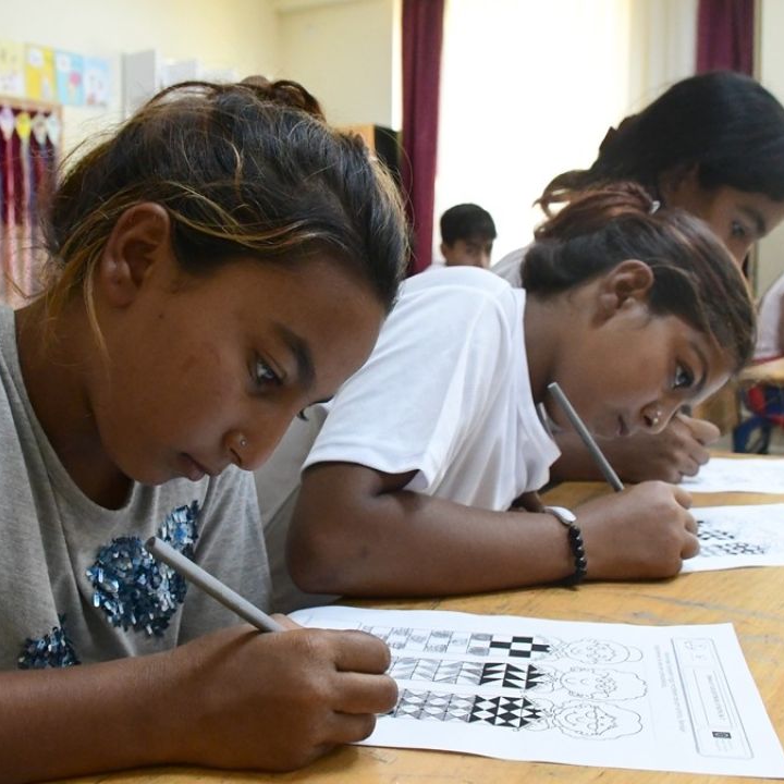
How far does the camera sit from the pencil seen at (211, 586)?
about 79.2 cm

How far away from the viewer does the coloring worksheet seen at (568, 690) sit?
about 83.4 cm

